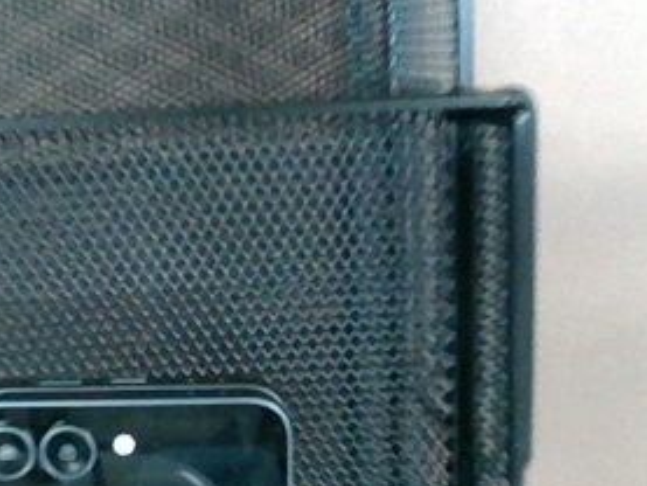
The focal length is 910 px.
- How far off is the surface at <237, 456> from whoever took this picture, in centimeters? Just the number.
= 19.4
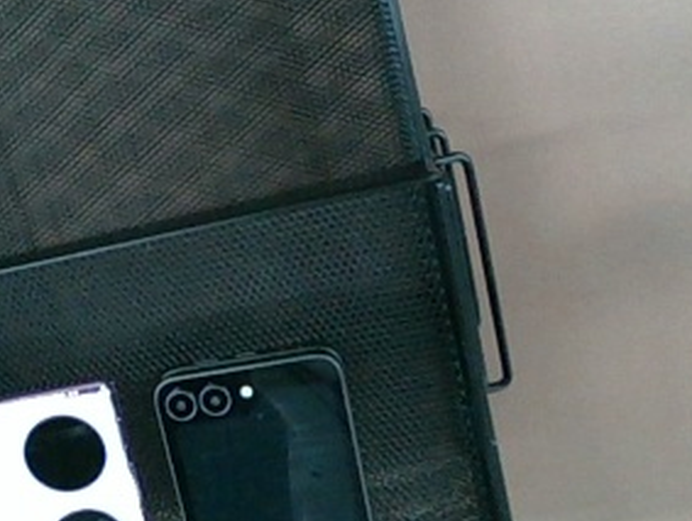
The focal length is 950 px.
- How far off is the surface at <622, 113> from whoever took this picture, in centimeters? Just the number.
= 46.7
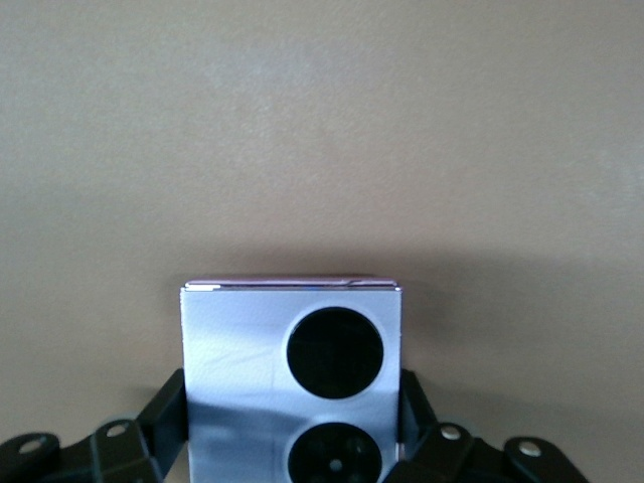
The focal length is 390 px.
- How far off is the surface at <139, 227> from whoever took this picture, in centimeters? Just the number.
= 14.7
